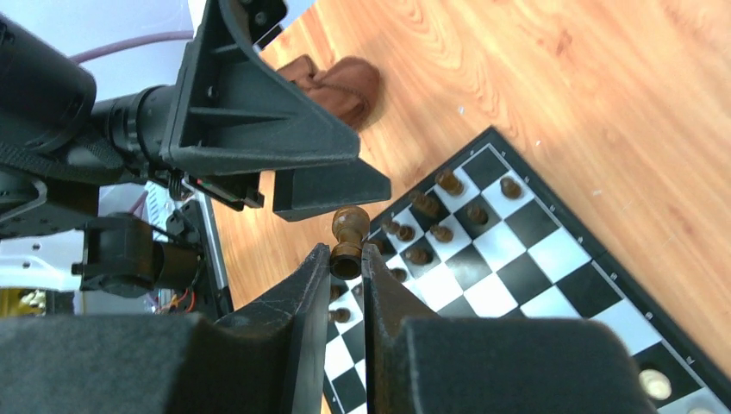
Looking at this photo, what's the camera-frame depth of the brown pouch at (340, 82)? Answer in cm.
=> 41.0 centimeters
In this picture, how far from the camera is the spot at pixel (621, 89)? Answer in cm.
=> 30.8 centimeters
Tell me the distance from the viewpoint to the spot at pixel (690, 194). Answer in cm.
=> 26.9 centimeters
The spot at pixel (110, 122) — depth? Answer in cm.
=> 21.5 centimeters
